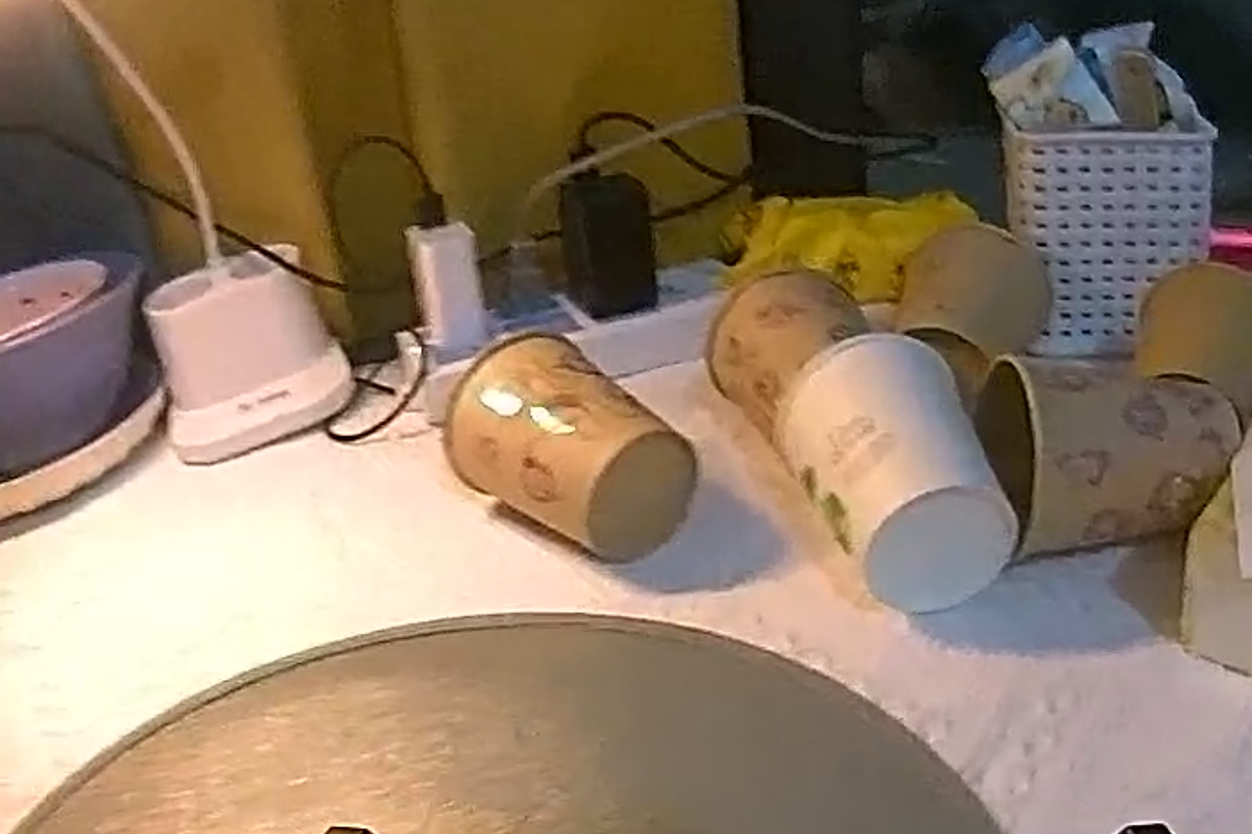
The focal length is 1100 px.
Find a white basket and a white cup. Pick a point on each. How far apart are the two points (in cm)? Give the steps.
White basket: pixel (1113, 208), depth ≈ 48.1 cm
White cup: pixel (884, 458), depth ≈ 34.9 cm
Gap across the image ≈ 18.3 cm
Depth gap = 48.1 − 34.9 = 13.2 cm
Total distance = √(gap across the image² + depth gap²) = √(18.3² + 13.2²) = 22.6 cm
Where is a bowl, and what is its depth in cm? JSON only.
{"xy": [31, 393], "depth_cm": 45.5}
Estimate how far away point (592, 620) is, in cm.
37.4
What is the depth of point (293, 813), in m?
0.300
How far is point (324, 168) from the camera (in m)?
0.523
